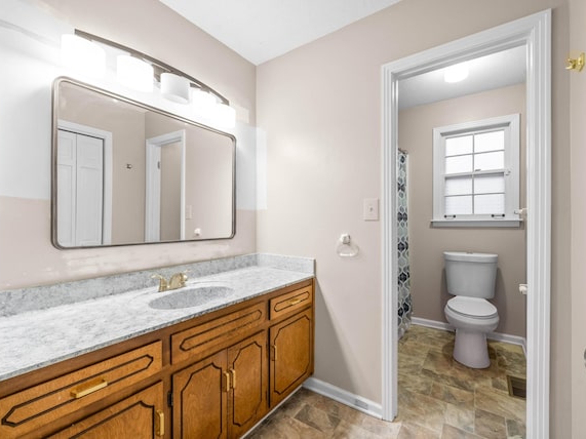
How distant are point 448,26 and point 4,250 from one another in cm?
226

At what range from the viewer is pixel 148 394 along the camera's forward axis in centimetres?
99

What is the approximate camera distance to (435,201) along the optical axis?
2762 mm

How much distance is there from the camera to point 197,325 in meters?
1.13

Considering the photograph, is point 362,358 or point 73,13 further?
point 362,358

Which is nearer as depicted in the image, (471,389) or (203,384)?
(203,384)

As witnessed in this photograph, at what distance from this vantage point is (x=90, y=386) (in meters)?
0.84

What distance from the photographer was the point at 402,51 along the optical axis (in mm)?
1535

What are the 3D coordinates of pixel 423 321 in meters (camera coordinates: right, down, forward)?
(1.37, 1.07, 2.83)

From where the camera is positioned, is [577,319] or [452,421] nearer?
[577,319]

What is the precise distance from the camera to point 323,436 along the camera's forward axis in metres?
1.46

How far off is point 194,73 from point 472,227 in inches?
105

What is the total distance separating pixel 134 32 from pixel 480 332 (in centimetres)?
298

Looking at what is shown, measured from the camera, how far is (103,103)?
136 centimetres

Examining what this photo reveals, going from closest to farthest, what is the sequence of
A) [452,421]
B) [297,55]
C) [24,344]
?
[24,344]
[452,421]
[297,55]

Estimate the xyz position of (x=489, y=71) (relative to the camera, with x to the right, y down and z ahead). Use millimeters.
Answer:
(1582, -1194, 2157)

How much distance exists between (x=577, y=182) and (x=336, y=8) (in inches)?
58.8

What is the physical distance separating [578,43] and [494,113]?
1.64 metres

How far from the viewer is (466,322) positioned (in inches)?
78.9

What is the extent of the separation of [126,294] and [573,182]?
81.5 inches

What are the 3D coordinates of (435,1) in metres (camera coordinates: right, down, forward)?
(0.76, -1.16, 1.43)

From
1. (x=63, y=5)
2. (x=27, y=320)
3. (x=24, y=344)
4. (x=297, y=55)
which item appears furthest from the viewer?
(x=297, y=55)

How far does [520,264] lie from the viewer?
2.34 m
